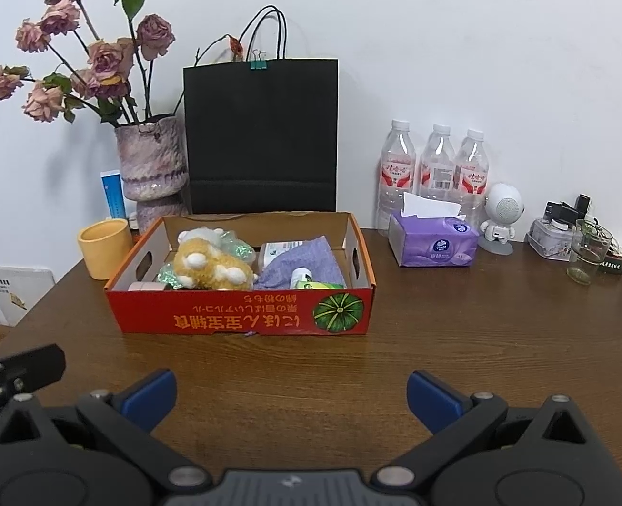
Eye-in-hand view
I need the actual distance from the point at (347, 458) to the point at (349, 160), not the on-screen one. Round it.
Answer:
21 inches
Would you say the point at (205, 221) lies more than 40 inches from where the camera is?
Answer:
nope
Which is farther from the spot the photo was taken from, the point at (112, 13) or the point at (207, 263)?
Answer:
the point at (112, 13)
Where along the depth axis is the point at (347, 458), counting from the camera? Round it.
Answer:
11 inches
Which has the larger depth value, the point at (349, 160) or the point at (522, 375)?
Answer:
the point at (349, 160)
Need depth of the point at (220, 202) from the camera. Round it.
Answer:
24 inches
